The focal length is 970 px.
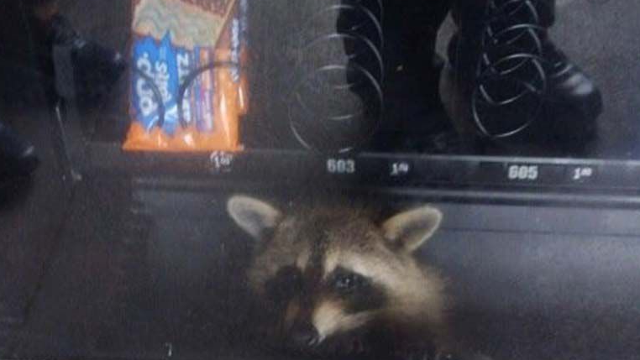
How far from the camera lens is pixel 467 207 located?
0.68m

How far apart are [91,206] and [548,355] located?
0.35 meters

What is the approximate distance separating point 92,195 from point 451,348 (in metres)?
0.29

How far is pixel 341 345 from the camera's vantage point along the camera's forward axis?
714 millimetres

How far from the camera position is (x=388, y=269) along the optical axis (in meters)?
0.70

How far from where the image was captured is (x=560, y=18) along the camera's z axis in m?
0.61

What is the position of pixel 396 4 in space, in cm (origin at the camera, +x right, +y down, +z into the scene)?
(5, -11, 62)

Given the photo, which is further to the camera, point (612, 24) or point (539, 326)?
point (539, 326)

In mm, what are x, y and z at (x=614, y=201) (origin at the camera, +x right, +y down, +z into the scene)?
(200, 15, 663)

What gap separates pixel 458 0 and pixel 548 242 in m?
0.20

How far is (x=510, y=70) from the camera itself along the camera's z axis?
0.64 m

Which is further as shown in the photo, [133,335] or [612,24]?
[133,335]

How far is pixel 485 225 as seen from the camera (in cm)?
69

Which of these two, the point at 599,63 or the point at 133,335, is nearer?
the point at 599,63

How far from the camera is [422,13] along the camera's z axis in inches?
24.2

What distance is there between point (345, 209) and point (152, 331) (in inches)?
7.1

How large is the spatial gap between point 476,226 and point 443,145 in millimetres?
70

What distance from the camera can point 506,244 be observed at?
70cm

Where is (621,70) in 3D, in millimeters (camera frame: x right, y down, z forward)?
(191, -69, 615)

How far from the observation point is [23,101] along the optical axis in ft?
2.12

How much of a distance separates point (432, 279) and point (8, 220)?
0.30 metres
